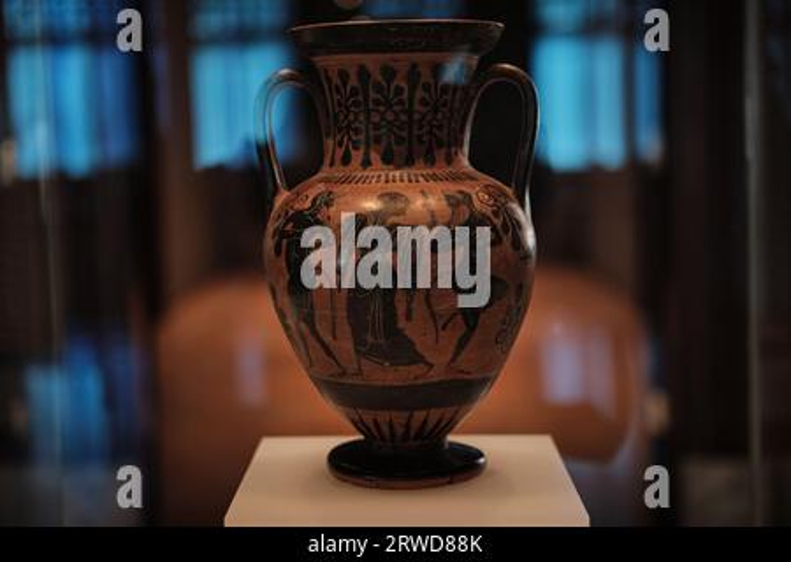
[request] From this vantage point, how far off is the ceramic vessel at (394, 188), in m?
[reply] 1.647
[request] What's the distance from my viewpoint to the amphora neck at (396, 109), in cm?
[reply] 168.3
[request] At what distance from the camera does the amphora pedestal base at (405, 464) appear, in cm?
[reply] 172.3
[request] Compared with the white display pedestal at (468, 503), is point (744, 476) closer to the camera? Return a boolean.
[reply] false
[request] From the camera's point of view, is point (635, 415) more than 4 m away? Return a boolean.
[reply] false
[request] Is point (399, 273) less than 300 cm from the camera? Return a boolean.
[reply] true
